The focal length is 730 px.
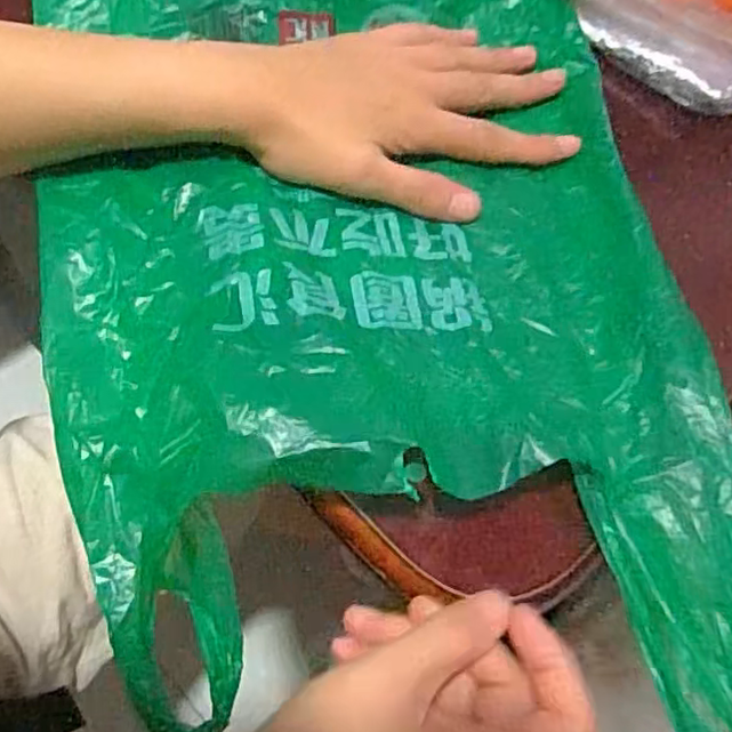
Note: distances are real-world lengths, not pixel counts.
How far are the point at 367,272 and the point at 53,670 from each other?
1.256ft

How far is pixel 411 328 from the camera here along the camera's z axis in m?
0.33

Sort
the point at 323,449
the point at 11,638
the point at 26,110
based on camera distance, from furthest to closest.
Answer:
the point at 11,638 → the point at 26,110 → the point at 323,449

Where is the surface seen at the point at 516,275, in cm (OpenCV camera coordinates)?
(6.9, -4.2, 35.9)

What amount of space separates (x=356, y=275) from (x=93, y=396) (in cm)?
12.9

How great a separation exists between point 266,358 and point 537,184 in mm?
177

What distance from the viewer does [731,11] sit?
0.40 metres

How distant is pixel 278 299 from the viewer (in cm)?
31.3

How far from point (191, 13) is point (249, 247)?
149mm

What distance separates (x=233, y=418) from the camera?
0.29 meters

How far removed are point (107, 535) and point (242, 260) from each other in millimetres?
132

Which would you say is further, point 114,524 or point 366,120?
point 366,120

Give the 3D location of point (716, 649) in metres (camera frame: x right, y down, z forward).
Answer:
(0.129, 0.107, 0.293)

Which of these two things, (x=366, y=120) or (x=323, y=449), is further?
(x=366, y=120)

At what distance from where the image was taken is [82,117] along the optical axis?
12.58 inches

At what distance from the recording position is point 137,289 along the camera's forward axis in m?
0.32

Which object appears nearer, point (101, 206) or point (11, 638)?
point (101, 206)

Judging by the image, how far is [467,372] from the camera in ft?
1.06

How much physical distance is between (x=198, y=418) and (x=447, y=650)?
12.9 cm

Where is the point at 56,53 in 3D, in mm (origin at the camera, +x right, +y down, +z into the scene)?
(-137, -138, 310)

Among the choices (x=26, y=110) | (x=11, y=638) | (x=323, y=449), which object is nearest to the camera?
(x=323, y=449)

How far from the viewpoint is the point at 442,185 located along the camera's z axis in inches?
14.21

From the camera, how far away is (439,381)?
317 mm
